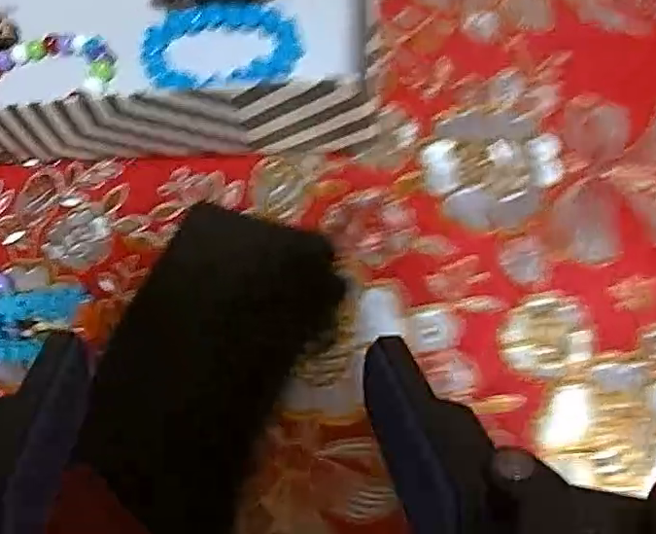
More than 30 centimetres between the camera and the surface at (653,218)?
no
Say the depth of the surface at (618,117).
Around 19.6 centimetres.
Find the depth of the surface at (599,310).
I'd say 16.7 centimetres.
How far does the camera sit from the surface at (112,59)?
Roughly 23.5 centimetres from the viewpoint.
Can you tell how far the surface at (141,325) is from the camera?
The depth is 15.7 centimetres.
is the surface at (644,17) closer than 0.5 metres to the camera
yes
